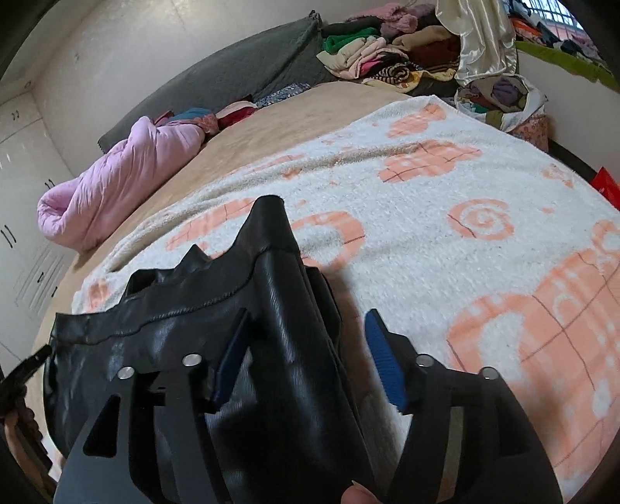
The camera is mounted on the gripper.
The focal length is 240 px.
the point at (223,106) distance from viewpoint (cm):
145.8
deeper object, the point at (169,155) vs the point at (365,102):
point at (169,155)
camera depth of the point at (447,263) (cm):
16.1
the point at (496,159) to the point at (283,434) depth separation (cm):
13.1
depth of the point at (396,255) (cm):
18.7
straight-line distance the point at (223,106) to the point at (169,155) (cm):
91.3
